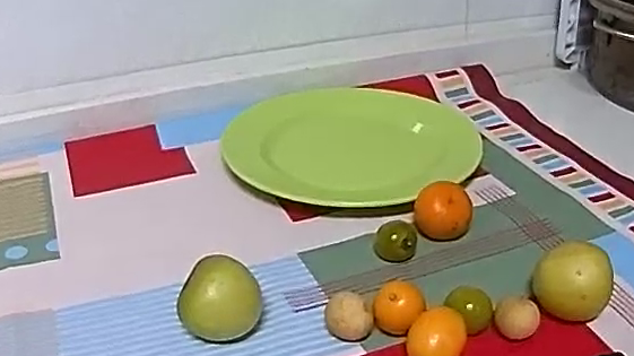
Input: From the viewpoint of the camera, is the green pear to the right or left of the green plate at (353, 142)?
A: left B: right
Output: A
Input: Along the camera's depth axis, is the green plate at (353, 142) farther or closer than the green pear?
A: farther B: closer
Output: A
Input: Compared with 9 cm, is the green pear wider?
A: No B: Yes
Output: A
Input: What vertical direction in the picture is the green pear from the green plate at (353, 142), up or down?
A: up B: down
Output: B
